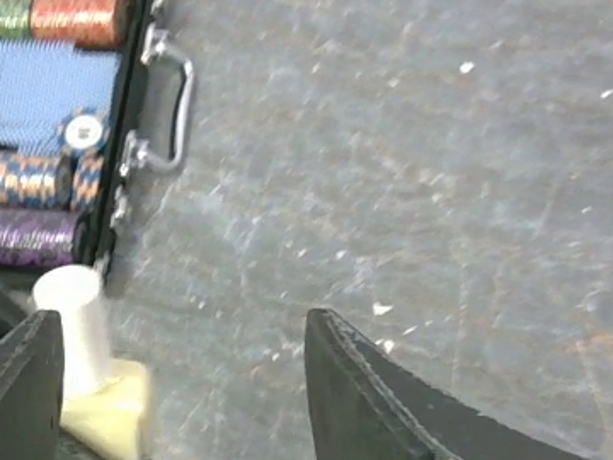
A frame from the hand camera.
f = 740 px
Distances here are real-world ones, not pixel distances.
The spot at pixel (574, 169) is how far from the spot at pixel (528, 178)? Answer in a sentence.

My estimate is 32 millimeters.

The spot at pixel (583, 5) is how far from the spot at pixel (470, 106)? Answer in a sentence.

My estimate is 127 millimeters.

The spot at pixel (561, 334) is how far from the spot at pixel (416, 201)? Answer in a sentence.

My estimate is 125 millimeters.

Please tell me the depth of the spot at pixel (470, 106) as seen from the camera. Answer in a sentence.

It's 560 millimeters away.

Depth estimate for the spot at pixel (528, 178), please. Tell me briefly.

Roughly 536 millimeters from the viewpoint.

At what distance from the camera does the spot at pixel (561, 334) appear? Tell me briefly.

About 488 millimeters.

